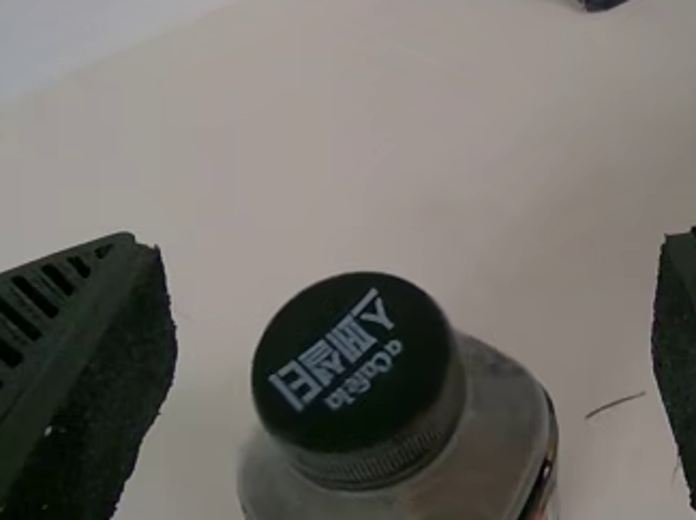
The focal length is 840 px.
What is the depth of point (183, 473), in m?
0.319
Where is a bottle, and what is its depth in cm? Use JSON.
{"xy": [399, 465], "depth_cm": 15.2}
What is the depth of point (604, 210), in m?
0.369
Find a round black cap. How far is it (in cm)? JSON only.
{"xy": [356, 375], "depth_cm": 15.2}
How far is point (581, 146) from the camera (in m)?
0.392
